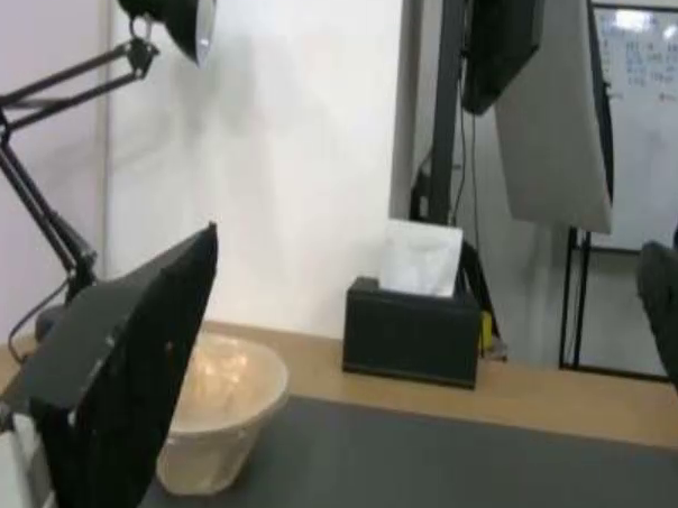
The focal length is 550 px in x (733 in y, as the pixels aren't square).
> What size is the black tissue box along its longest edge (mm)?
roughly 193 mm
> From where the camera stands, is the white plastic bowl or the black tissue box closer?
the white plastic bowl
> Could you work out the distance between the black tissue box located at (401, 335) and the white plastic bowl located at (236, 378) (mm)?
roughly 276 mm
